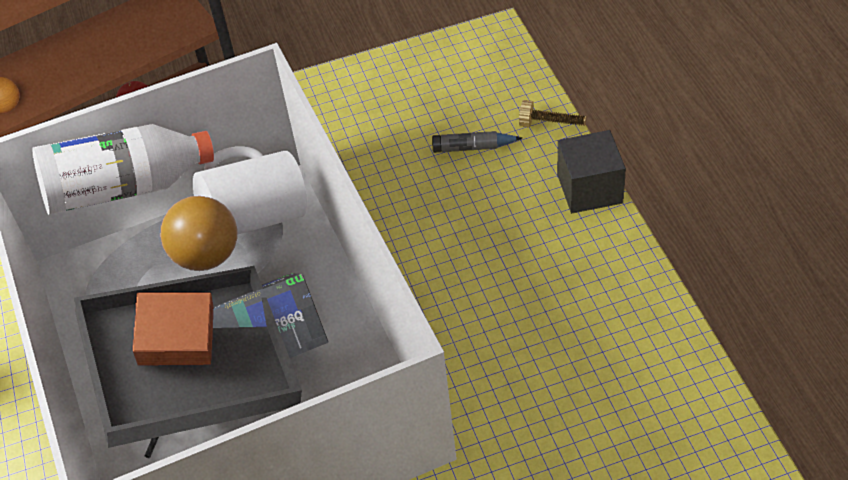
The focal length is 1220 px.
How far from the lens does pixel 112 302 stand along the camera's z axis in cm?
104.7

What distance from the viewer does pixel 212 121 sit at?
1217mm

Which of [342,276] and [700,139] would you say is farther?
[700,139]

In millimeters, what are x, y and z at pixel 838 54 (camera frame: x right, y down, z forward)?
(855, -383, 2523)

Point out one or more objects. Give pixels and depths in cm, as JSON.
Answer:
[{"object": "marker", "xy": [471, 141], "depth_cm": 129.5}, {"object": "mug", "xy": [254, 187], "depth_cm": 112.1}]

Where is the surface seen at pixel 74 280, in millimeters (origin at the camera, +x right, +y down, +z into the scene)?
(-353, 41, 1236)

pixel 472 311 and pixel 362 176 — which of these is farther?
pixel 362 176

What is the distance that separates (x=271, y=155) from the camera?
1152 mm

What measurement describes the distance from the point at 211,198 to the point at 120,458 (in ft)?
0.82

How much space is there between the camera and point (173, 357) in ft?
3.28

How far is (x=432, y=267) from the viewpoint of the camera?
3.982 ft

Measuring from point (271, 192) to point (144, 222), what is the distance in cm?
21.5

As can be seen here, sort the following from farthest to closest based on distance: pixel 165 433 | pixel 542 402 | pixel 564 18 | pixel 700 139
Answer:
1. pixel 564 18
2. pixel 700 139
3. pixel 542 402
4. pixel 165 433

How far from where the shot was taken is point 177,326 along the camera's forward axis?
1000 millimetres

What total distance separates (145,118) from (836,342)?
1361 millimetres

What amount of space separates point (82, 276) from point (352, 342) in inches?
11.59

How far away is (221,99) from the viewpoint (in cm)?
120.2

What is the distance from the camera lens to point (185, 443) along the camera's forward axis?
1.11 m
